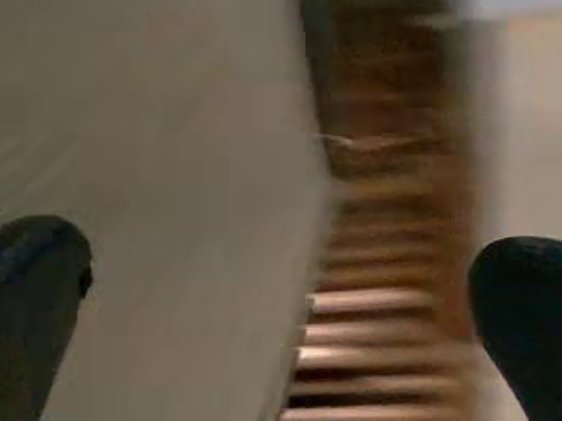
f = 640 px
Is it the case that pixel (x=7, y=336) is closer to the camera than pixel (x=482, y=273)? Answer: Yes.
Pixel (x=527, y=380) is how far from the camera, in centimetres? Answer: 8.9 centimetres.
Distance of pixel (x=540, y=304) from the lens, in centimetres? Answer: 8.4 centimetres.
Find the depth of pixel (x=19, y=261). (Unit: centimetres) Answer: 7.8 centimetres.
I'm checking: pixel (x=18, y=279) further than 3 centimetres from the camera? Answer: Yes.
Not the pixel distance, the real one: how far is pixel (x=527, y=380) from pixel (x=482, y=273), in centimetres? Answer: 1.8 centimetres.
